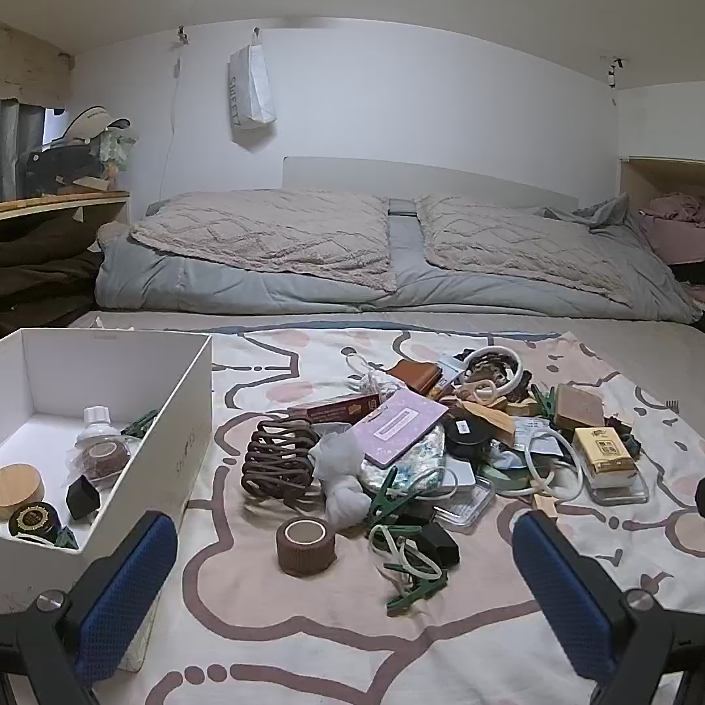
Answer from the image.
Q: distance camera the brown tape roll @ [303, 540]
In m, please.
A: 0.27 m
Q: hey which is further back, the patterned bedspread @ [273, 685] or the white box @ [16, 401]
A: The white box
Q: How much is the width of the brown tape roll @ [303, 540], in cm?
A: 4 cm
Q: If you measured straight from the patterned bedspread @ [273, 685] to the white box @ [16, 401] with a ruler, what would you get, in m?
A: 0.43 m
